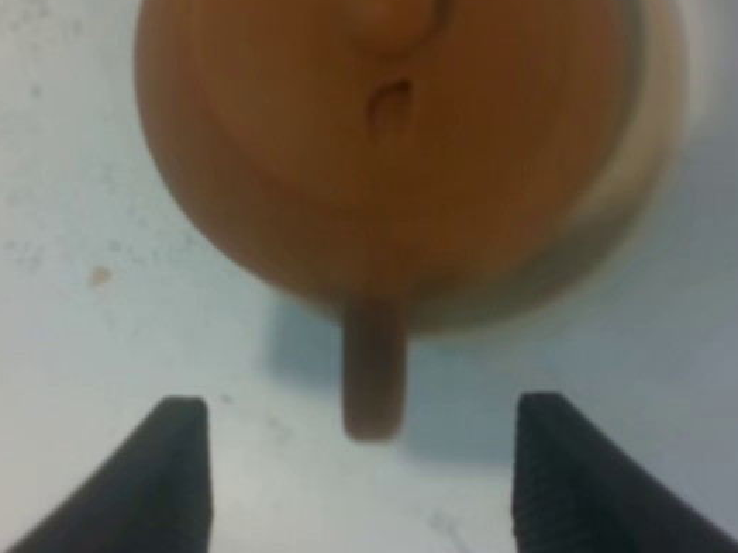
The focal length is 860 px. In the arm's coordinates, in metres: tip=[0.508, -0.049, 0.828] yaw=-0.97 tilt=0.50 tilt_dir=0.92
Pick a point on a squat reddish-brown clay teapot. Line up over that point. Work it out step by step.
Squat reddish-brown clay teapot: pixel (383, 61)
Spot straight below the gripper: (370, 401)
Error right in the image ≈ 0.005 m
Error up in the image ≈ 0.053 m
Image right, in the arm's axes = (cos(yaw), sin(yaw)) = (cos(-0.97), sin(-0.97)) = (0.565, -0.825)
Image up, in the arm's axes = (-sin(yaw), cos(yaw)) = (0.825, 0.565)
Move = error right × image right + error up × image up = 0.005 × (0.565, -0.825) + 0.053 × (0.825, 0.565) = (0.047, 0.026) m
Goal = tip + move = (0.508, -0.049) + (0.047, 0.026) = (0.555, -0.023) m
Length of the move = √(0.047² + 0.026²) = 0.054 m
Lined up before moving (within 0.02 m)? 0.054 ≥ 0.02, so no
